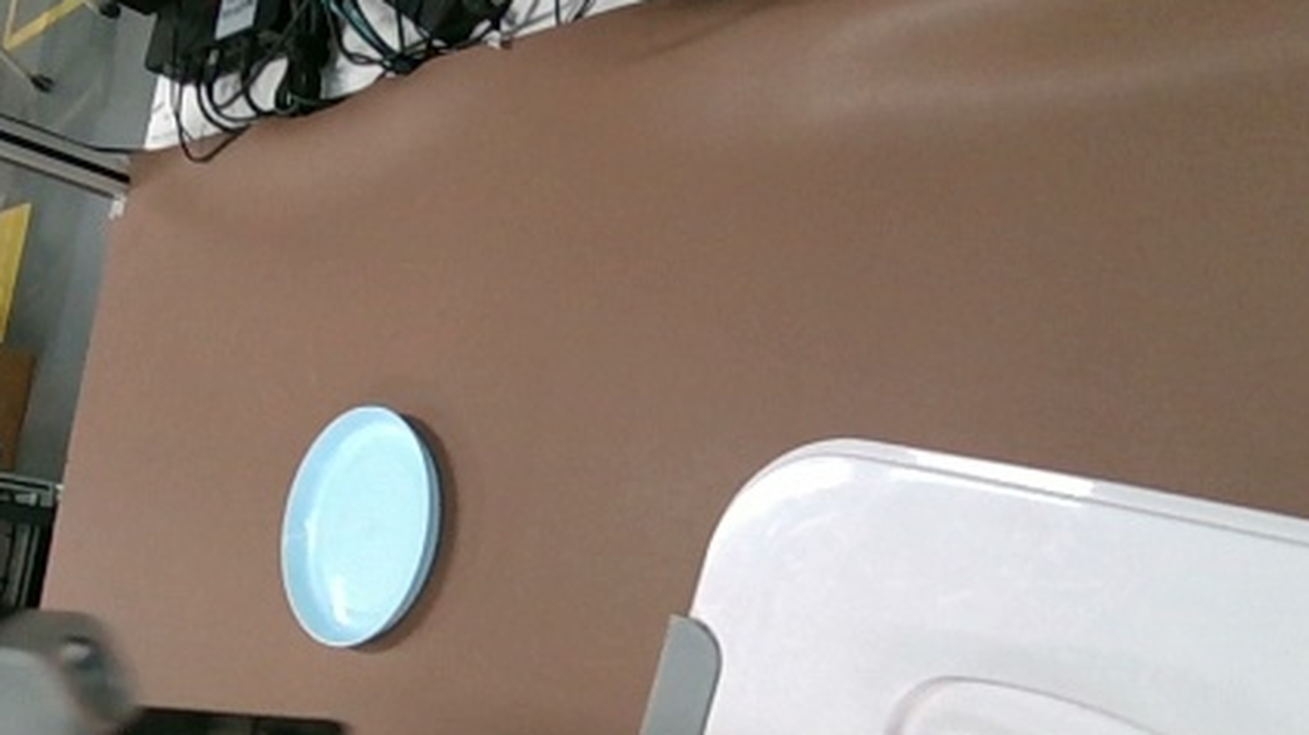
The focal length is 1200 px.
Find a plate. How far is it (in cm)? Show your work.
Pixel: (362, 520)
Edge pixels: (361, 409), (361, 643)
Apparent size = 643 − 409 = 234 px
Actual size ≈ 18.1 cm
Depth = focal length × actual size ÷ apparent size = 1200 × 18.1 ÷ 234 = 92.8 cm
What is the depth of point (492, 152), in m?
0.895
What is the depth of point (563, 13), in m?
0.866
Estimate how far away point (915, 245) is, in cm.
62.4
